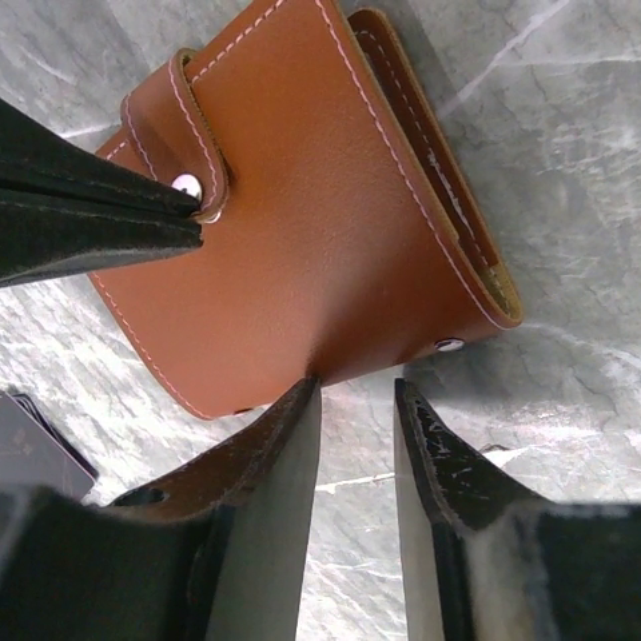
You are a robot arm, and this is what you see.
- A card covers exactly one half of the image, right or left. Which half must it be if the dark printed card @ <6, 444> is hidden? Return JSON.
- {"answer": "left"}
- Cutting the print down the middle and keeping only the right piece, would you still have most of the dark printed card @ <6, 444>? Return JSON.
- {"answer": "no"}
